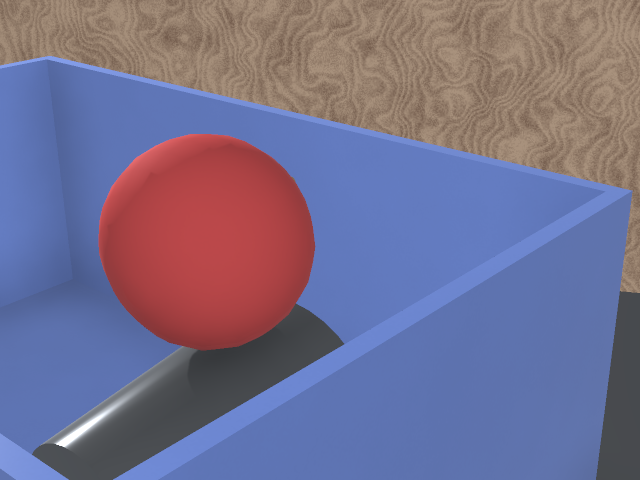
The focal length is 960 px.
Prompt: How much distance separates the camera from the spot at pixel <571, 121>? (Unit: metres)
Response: Maybe 0.769 m.

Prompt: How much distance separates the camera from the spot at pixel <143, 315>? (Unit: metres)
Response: Maybe 0.277 m.

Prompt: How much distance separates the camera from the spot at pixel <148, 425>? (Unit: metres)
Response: Maybe 0.270 m.

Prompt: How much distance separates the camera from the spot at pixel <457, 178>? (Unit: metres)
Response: Maybe 0.324 m.

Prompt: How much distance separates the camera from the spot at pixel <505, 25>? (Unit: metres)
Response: Maybe 0.752 m.

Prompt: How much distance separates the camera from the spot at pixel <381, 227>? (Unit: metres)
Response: Maybe 0.353 m.

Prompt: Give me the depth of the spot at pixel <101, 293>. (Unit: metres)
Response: Roughly 0.493 m from the viewpoint.

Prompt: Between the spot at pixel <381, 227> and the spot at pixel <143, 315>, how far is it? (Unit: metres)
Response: Close to 0.109 m.

